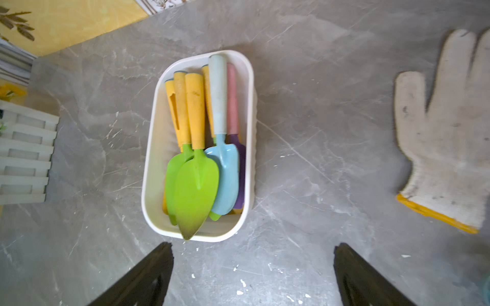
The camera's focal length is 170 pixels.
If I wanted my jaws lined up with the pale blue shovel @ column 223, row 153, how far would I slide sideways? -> left 1.5in
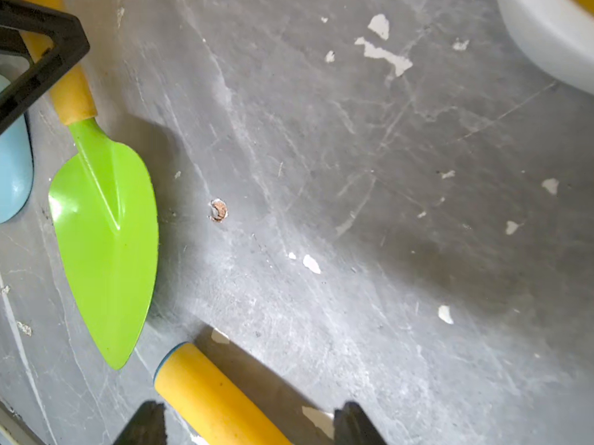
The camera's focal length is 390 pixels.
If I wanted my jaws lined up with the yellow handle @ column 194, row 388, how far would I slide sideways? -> left 0.9in
